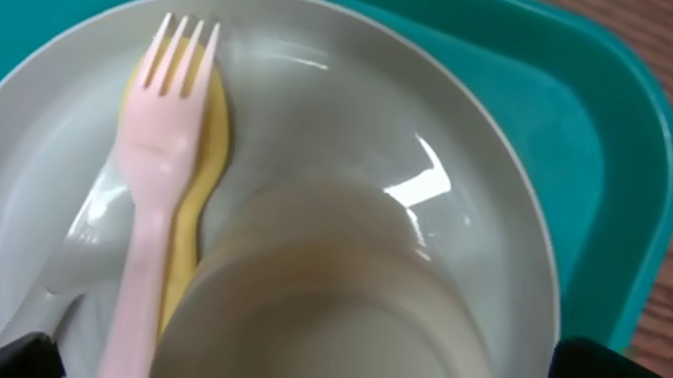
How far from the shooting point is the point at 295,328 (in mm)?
80

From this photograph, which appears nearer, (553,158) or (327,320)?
(327,320)

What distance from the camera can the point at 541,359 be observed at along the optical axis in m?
0.160

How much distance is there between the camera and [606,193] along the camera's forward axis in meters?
0.165

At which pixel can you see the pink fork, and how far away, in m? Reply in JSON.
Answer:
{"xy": [156, 190], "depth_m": 0.149}

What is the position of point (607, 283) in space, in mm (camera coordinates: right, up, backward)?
(80, -28, -159)

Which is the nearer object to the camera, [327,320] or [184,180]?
[327,320]

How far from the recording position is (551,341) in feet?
0.523

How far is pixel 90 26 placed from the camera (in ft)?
0.482

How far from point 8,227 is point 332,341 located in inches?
5.16

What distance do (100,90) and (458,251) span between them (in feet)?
0.399

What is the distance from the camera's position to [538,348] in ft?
0.527

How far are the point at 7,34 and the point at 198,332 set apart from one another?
0.142 m

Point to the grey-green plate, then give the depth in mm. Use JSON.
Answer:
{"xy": [12, 174], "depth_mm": 157}

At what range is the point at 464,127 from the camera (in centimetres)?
15.6

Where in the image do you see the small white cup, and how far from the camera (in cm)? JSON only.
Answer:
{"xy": [334, 293], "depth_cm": 7.9}

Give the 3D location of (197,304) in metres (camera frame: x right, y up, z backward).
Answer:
(-0.022, -0.018, -0.082)

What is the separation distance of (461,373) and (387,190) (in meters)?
0.087

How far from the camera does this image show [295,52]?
157 mm

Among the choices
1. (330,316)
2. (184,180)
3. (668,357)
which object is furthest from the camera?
(668,357)
